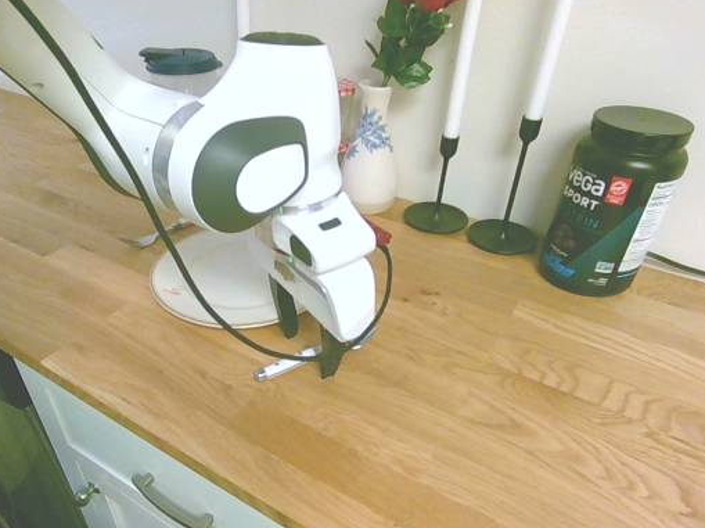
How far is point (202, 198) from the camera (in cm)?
38.9
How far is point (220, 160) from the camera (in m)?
0.378
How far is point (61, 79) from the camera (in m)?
0.381
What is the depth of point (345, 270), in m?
0.487
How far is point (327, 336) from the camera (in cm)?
56.3
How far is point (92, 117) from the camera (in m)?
0.415
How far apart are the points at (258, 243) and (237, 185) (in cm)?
22.9
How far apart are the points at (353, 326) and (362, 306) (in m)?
0.020
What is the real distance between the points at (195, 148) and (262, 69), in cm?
8.2
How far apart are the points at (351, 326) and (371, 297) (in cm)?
3.3
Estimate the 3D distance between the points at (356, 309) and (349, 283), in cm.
2.8
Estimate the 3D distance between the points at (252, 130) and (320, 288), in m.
0.180
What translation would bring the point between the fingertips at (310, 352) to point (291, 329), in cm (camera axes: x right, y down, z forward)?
-2.3, -2.8, 2.1
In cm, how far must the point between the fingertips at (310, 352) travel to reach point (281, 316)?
5.6
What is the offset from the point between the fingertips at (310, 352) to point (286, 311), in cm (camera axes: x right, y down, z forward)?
-3.0, -5.0, -0.1
